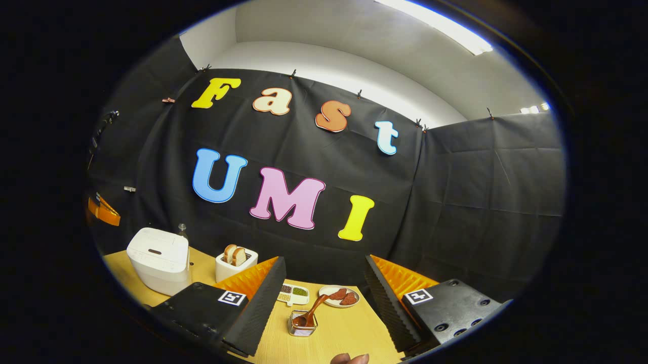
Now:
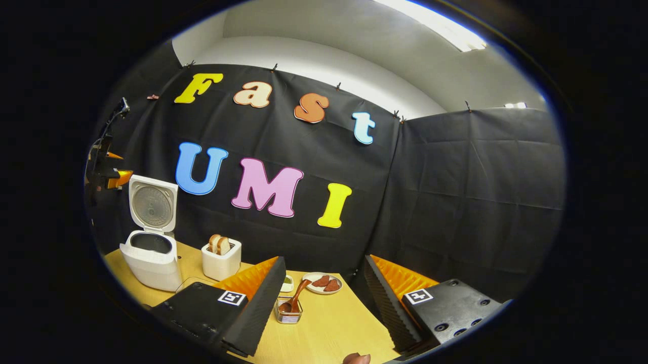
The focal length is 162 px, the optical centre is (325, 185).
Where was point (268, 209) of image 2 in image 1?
[287, 220]
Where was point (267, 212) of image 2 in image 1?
[287, 223]
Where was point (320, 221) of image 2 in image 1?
[340, 234]
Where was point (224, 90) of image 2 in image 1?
[242, 96]
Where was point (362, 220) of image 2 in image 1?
[384, 233]
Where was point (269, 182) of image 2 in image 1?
[289, 193]
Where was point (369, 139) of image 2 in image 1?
[393, 149]
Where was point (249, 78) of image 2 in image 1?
[268, 84]
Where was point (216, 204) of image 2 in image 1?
[234, 213]
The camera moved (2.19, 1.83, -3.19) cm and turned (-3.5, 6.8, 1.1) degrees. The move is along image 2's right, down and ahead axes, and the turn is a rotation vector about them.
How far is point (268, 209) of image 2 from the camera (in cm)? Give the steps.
In image 1: (287, 220)
Lens distortion: small
Without the rotation = (287, 220) rotated by (3.5, -6.8, -1.1) degrees = (267, 212)
Parallax in y = 212 − 209 = 3 px, too small to triangulate
Depth by eye ≈ 85.6 cm
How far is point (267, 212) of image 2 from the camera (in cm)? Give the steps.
In image 1: (287, 223)
Lens distortion: too large to triangulate
Depth by eye ≈ 85.5 cm
